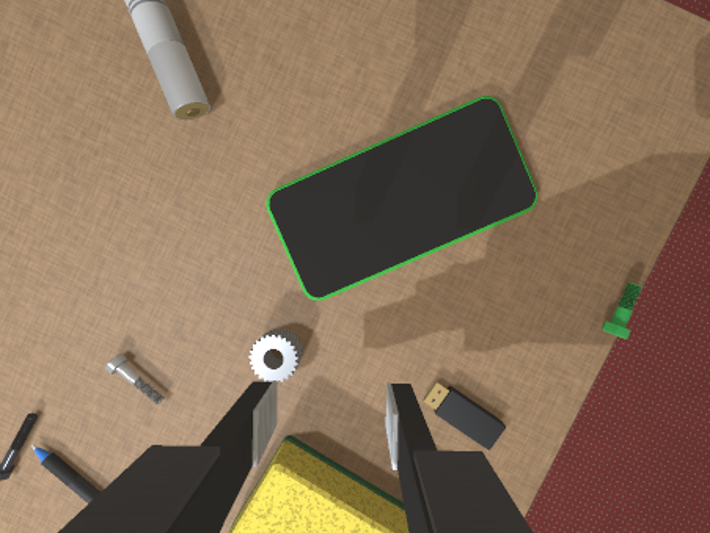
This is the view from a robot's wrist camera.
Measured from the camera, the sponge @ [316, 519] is 20.6 centimetres away.
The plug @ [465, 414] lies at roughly 22.5 centimetres from the camera.
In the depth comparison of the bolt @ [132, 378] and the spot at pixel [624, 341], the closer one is the bolt @ [132, 378].
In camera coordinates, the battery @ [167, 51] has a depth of 20.5 centimetres.
